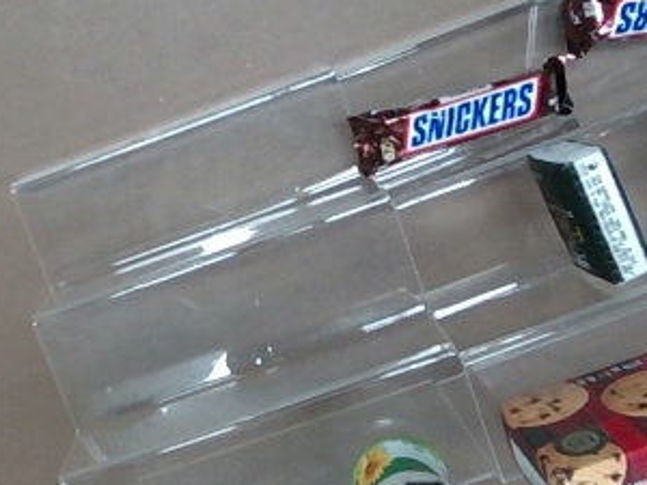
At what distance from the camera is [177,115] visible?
1.844ft

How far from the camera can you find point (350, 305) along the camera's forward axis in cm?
52.2

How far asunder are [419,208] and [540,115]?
107mm

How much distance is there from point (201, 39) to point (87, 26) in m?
0.077

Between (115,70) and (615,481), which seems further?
(115,70)

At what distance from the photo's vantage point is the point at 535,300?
60.4 cm

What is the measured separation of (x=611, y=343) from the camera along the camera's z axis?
0.577m

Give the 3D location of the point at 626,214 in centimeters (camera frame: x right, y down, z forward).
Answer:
(16.3, -1.6, 48.8)

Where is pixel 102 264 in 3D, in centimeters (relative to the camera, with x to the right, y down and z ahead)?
(-15.0, 1.5, 57.3)

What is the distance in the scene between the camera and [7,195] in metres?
0.561

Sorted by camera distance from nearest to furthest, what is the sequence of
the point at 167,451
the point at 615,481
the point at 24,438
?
the point at 615,481, the point at 167,451, the point at 24,438

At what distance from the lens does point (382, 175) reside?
1.847 ft

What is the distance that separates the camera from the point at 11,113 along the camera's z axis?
55.2cm

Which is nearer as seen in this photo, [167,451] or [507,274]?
[167,451]

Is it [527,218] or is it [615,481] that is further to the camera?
[527,218]

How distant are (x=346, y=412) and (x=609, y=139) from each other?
25.4 cm

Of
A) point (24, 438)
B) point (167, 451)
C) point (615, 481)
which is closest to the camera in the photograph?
point (615, 481)

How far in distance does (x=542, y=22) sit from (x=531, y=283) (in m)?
0.175

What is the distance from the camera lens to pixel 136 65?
0.556 metres

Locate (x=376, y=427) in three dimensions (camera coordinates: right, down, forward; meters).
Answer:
(0.029, 0.106, 0.504)

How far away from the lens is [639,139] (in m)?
0.597

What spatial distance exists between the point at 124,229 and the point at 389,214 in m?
0.191

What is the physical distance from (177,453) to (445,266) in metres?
0.222
